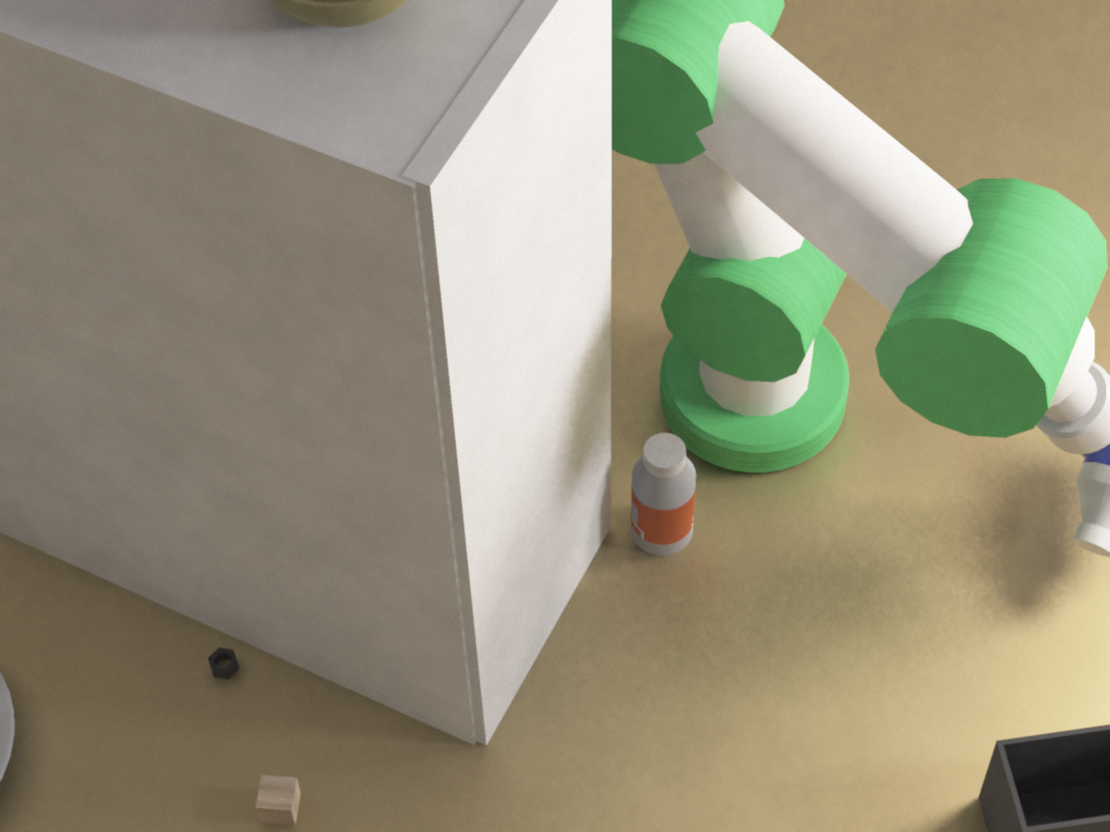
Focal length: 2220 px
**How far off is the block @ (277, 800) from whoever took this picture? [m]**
1.51 m

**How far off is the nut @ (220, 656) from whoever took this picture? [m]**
1.60 m

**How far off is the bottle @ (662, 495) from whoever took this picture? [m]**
1.58 m

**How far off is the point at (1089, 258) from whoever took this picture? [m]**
1.36 m

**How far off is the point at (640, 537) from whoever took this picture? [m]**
1.64 m

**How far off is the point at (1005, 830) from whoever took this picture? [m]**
1.47 m

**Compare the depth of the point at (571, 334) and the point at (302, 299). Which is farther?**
the point at (571, 334)

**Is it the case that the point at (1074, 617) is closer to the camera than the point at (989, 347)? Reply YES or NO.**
NO

